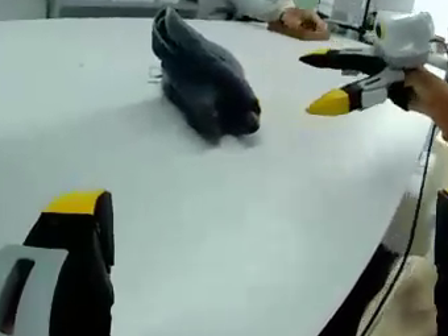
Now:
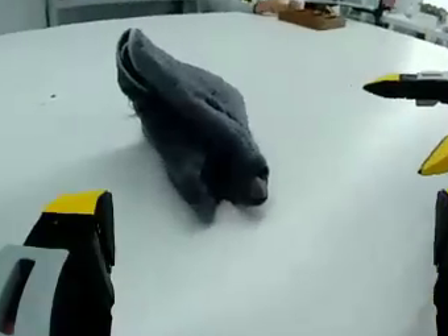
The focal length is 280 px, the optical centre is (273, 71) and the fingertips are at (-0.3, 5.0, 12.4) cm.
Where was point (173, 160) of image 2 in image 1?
[191, 95]
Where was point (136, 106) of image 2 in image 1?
[163, 63]
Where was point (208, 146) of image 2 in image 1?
[219, 85]
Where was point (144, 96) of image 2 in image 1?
[171, 56]
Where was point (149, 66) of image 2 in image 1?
[180, 33]
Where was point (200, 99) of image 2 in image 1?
[215, 55]
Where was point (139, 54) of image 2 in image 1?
[173, 25]
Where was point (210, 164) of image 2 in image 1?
[220, 97]
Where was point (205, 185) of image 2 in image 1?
[216, 111]
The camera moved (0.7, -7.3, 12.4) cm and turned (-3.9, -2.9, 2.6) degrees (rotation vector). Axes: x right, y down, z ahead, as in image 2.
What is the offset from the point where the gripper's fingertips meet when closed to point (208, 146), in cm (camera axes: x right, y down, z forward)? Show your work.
Match in image 1: (219, 85)
Lens distortion: small
Corrected for the turn = (219, 85) rotated by (3.9, 2.9, -2.6) degrees = (234, 68)
Parallax in y = 68 - 146 = -78 px
Pixels from centre = 68 - 71 = -3 px
Depth = (focal length * move down - pixels from centre * move ahead) / parallax = (280 * (-7.3) - (-3) * 12.4) / (-78) = (-2044 - (-37.2)) / (-78) = -2006.8 / (-78) = 25.7 cm
Right of the camera: about -6.1 cm
Down from the camera: about 7.2 cm
From the fingertips = (right, down, depth) - fingertips = (-6.1, 7.2, 25.7) - (-0.3, 5.0, 12.4) = (-5.8, 2.2, 13.3) cm
Between the fingers? no
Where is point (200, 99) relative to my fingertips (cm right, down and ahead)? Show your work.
Match in image 1: (215, 55)
Lens distortion: small
Corrected for the turn = (215, 55) rotated by (3.9, 2.9, -2.6) degrees = (228, 38)
Parallax in y = 38 - 99 = -61 px
Pixels from centre = 38 - 71 = -33 px
Depth = (focal length * move down - pixels from centre * move ahead) / parallax = (280 * (-7.3) - (-33) * 12.4) / (-61) = (-2044 - (-409.2)) / (-61) = -1634.8 / (-61) = 26.8 cm
Right of the camera = (x - centre x) * depth / focal length = (200 - 273) * 26.8 / 280 = -7.0 cm
Down from the camera = (y - centre y) * depth / focal length = (99 - 71) * 26.8 / 280 = 2.7 cm
From the fingertips = (right, down, depth) - fingertips = (-7.0, 2.7, 26.8) - (-0.3, 5.0, 12.4) = (-6.7, -2.3, 14.4) cm
Between the fingers? no
